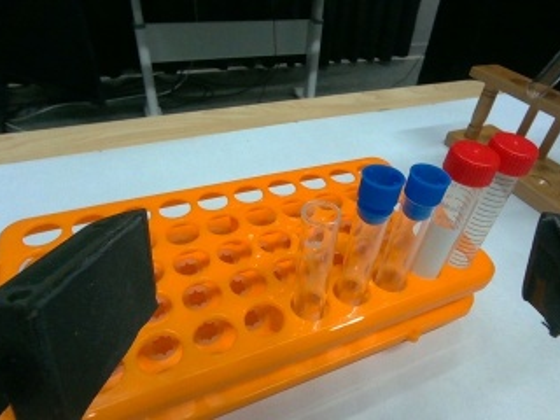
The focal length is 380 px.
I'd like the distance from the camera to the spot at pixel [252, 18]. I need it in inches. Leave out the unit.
77.9
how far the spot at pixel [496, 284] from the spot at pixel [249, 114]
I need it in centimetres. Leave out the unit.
33.8
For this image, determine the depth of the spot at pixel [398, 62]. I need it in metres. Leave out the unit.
2.534
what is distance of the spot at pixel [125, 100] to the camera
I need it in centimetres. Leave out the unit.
186.0
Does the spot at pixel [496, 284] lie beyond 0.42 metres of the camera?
Nope.
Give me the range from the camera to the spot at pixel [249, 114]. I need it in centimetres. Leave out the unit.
47.8
